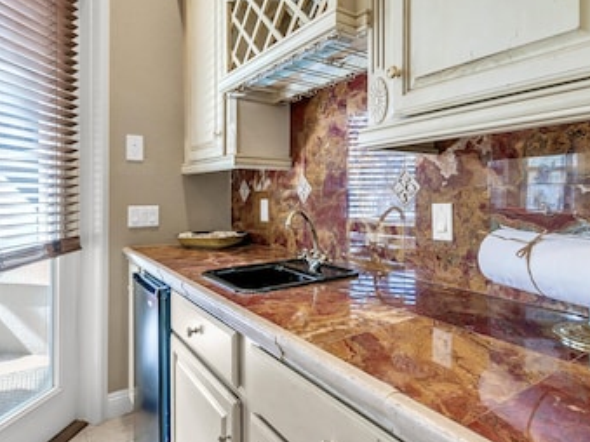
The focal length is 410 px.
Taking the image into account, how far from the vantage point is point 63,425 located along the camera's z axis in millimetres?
2032

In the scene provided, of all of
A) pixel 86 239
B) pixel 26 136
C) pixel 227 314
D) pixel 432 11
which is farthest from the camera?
pixel 86 239

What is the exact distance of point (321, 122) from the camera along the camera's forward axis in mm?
1726

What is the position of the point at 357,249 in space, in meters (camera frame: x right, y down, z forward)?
(0.24, 0.11, 1.54)

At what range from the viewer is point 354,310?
3.22ft

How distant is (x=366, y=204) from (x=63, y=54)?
1.57 m

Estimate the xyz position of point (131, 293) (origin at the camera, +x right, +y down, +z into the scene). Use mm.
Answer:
(-822, 362, 2079)

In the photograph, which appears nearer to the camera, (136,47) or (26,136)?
(26,136)

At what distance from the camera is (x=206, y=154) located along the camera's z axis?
6.73 feet

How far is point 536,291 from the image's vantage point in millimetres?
772

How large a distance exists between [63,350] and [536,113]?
2.22 m

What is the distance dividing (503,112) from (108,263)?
6.39 ft

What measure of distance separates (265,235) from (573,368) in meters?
1.67

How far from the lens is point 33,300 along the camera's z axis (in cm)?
190

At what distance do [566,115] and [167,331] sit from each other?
129 cm

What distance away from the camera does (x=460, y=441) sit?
46 cm

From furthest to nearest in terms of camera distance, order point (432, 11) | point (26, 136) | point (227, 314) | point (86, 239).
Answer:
1. point (86, 239)
2. point (26, 136)
3. point (227, 314)
4. point (432, 11)

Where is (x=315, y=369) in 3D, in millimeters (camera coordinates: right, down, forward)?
(37, 256, 705)

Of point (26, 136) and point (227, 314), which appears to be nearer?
point (227, 314)

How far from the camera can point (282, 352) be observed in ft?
2.64

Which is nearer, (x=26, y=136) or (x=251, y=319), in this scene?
(x=251, y=319)

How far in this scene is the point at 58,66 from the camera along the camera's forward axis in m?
1.87

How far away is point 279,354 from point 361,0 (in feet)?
2.89
